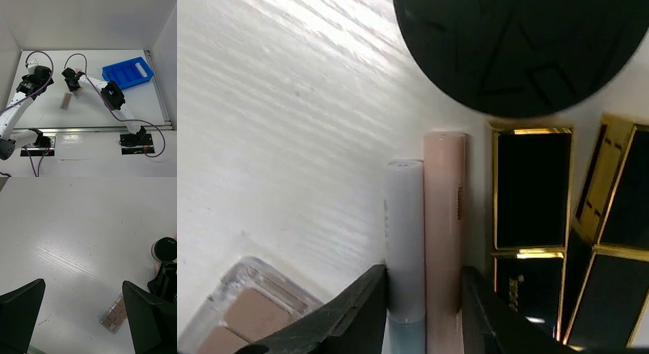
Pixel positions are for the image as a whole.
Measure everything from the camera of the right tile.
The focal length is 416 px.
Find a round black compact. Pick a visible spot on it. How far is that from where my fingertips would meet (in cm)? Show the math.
Where the fingertips would meet: pixel (423, 275), depth ≈ 14.9 cm
Round black compact: pixel (528, 23), depth ≈ 9.7 cm
Forward = object depth − fingertip depth = 9.7 − 14.9 = -5.2 cm
Right of the fingertips ≈ 2.7 cm
Down from the fingertips ≈ -6.6 cm
Total distance = √(forward² + right² + down²) = √((-5.2)² + 2.7² + (-6.6)²) = 8.8 cm
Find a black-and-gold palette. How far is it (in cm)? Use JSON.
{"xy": [532, 199], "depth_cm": 11.8}
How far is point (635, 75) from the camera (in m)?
0.124
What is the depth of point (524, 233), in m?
0.122
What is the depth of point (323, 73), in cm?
12.6
